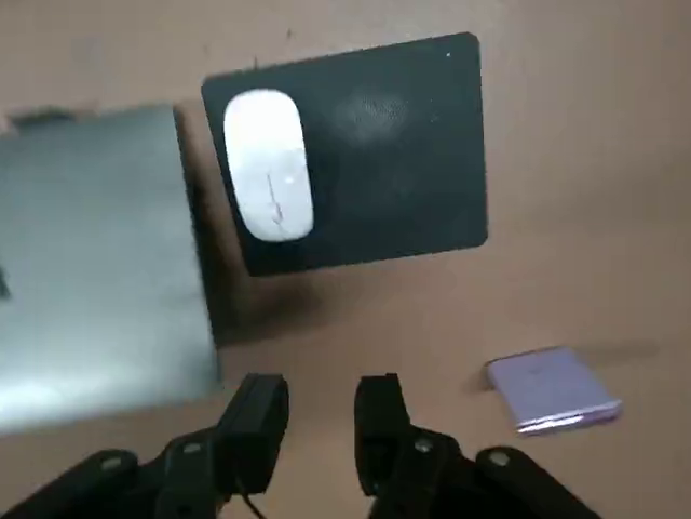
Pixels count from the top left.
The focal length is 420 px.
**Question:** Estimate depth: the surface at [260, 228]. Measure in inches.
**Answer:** 12.9

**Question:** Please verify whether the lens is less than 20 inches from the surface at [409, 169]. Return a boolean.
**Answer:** True

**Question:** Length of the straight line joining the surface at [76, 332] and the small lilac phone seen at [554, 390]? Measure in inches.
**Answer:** 14.3

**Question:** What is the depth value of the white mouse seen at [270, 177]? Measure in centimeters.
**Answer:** 31.0

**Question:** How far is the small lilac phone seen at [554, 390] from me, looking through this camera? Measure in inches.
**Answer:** 12.8

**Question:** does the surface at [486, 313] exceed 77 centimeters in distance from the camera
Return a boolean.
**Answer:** False

